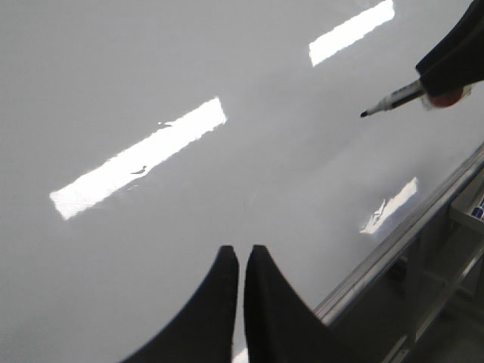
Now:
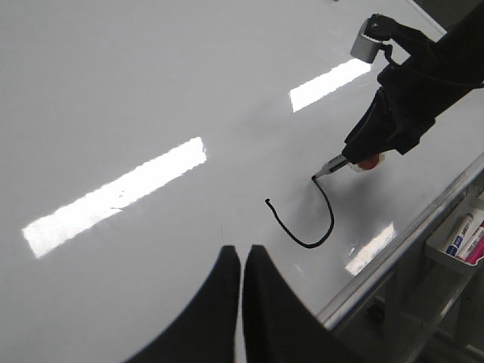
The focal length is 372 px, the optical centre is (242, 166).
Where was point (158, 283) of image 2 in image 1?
[182, 255]
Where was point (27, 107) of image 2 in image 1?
[41, 78]
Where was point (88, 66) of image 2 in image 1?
[99, 33]
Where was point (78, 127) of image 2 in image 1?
[93, 98]
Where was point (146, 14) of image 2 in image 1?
out of view
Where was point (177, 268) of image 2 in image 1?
[200, 239]
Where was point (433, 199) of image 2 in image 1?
[463, 162]
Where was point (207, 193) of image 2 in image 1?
[227, 163]
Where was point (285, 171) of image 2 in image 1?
[307, 137]
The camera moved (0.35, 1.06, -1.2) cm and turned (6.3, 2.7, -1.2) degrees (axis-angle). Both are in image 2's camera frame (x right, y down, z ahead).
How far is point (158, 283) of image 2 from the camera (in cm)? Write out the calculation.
Same point in image 1: (182, 255)
Lens distortion: small
With the camera's turn undone = (182, 255) rotated by (-6.3, -2.7, 1.2) degrees = (159, 299)
Disparity in y = 299 - 283 = 16 px
Pixels from centre = 299 - 166 = 133 px
Depth = (focal length * move down - pixels from centre * move ahead) / disparity = (372 * 1.06 - 133 * (-1.2)) / 16 = (394.32 - (-159.6)) / 16 = 553.92 / 16 = 34.6 cm
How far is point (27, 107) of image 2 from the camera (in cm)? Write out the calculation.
Same point in image 1: (41, 78)
Lens distortion: small
With the camera's turn undone = (41, 78) rotated by (-6.3, -2.7, 1.2) degrees = (24, 114)
Disparity in y = 114 - 107 = 7 px, too small to triangulate
Estimated depth ≈ 39.9 cm
